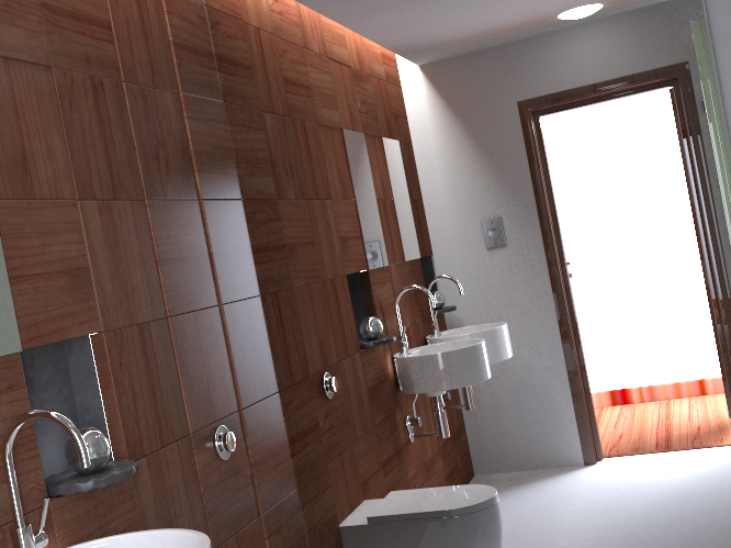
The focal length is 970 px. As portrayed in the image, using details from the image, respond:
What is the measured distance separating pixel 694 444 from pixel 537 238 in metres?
0.72

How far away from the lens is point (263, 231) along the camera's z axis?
3.12 metres

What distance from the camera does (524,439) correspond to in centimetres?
292

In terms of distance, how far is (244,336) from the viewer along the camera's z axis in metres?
2.96

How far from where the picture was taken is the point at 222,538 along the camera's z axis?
8.60ft

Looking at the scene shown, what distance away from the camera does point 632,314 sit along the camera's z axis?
281 cm

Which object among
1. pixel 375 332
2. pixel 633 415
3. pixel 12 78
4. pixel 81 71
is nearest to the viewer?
pixel 12 78

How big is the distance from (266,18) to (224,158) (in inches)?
18.2

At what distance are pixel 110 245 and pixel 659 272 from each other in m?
1.50

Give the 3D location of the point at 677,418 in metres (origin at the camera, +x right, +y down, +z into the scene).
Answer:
(0.87, 0.41, 2.79)

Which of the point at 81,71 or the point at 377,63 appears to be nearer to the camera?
the point at 81,71

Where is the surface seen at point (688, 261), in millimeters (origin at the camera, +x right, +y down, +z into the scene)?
(885, -33, 2757)

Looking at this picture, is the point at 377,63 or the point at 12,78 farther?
the point at 377,63

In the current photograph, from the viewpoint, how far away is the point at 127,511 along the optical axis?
7.29ft

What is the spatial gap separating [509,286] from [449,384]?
353 mm

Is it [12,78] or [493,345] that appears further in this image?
[493,345]

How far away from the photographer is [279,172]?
10.1ft

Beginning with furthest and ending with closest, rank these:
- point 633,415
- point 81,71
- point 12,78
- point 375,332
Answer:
point 375,332 → point 633,415 → point 81,71 → point 12,78

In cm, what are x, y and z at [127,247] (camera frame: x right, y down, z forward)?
(-60, -7, 243)

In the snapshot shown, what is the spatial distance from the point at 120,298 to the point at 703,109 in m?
1.63

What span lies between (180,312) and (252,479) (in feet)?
1.92

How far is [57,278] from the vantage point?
2122 mm

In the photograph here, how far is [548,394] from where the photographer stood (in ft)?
9.50
